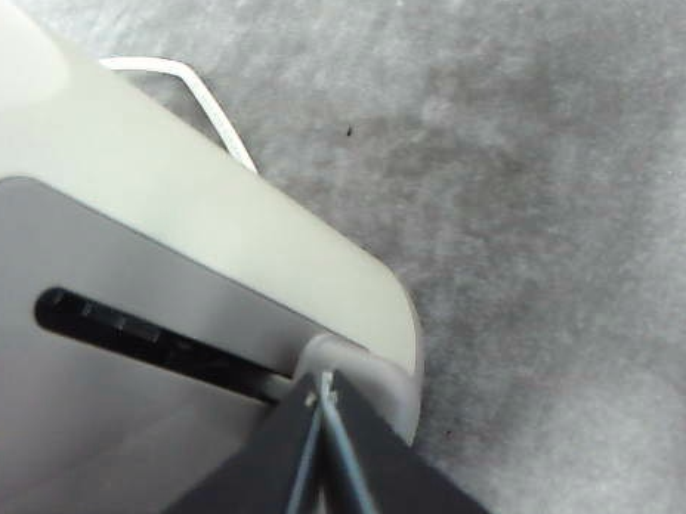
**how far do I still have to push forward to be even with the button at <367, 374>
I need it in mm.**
around 31 millimetres

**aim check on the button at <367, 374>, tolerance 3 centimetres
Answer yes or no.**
yes

